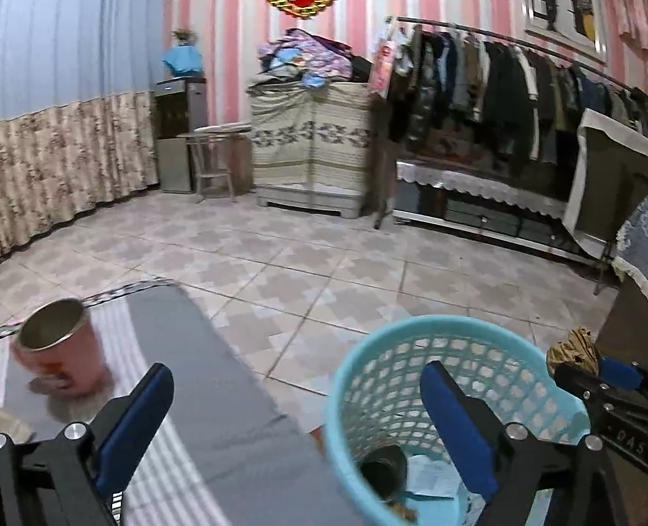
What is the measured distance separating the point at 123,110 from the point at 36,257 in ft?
4.676

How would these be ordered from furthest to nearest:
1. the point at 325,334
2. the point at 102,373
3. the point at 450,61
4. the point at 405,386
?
1. the point at 450,61
2. the point at 325,334
3. the point at 405,386
4. the point at 102,373

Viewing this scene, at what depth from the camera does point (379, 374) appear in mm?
302

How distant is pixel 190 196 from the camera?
2.393 m

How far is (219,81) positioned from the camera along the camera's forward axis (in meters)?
2.286

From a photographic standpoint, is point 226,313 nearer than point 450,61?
Yes

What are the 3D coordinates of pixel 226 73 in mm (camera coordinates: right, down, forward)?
(-778, -1617, 2241)

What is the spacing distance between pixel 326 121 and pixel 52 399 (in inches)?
73.93

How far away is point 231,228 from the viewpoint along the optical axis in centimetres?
179.8

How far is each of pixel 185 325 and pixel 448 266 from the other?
143.6 cm

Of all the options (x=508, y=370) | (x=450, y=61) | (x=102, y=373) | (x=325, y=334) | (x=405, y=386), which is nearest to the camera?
(x=102, y=373)

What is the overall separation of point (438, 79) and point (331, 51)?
713 millimetres

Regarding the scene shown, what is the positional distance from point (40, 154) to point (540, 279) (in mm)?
3332

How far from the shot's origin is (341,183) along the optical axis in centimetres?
193.0

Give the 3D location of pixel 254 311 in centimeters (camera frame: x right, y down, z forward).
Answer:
(-25.0, 17.5, 112.1)

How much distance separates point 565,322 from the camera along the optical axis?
112.7 cm

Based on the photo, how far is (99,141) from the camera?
1.933 m

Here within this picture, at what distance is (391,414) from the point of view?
0.351m

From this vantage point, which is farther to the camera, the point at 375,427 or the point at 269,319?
the point at 269,319

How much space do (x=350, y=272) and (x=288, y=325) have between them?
45.6cm

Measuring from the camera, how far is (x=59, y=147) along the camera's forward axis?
160.8 cm

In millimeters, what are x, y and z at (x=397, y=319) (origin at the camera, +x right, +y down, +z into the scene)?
(270, 204, 1126)

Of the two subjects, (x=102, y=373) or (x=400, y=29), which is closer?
(x=102, y=373)
